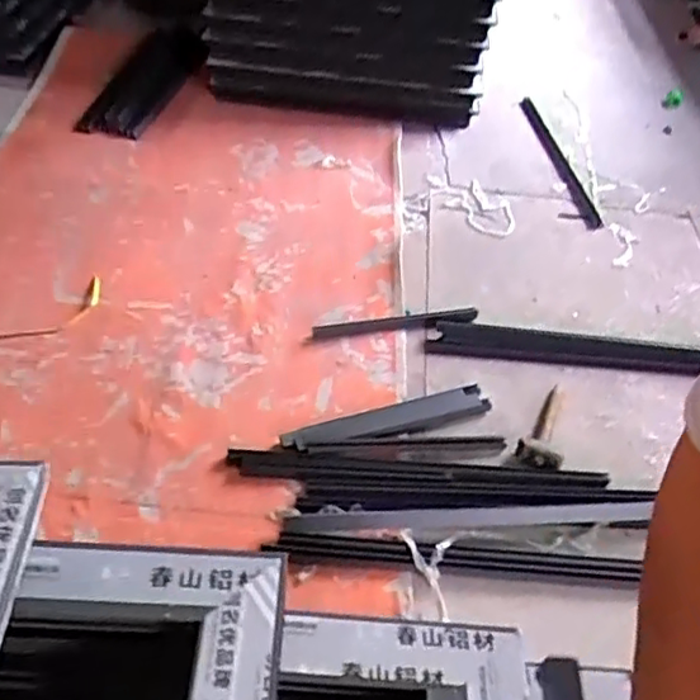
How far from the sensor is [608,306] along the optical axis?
6.686 ft

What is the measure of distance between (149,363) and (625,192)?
64.62 inches

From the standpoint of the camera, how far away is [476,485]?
1.563 meters

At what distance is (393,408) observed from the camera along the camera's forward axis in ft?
5.558

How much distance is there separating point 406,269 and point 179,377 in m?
0.690

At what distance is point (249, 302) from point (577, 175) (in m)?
1.266

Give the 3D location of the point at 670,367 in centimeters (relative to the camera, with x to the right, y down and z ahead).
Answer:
(80.9, 4.3, 186.8)

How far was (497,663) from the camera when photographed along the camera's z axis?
0.529 metres

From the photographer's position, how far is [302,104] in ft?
9.151

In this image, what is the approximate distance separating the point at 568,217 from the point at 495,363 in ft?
2.408

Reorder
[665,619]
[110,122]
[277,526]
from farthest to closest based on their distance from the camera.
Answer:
[110,122], [277,526], [665,619]

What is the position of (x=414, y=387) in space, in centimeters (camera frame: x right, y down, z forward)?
(15.1, 8.8, 174.2)

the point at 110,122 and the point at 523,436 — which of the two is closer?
the point at 523,436

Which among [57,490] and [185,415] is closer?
[57,490]

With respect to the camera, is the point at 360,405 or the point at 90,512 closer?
the point at 90,512

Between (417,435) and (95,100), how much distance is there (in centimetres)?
149.1

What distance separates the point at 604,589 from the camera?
1403mm

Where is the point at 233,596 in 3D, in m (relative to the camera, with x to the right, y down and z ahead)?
(-0.074, 0.158, 0.474)

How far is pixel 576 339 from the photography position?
192.6 cm

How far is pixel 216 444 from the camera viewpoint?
160.6 cm

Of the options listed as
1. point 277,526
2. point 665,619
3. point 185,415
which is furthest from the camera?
point 185,415

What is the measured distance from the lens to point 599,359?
1846 millimetres

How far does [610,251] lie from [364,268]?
0.773 m
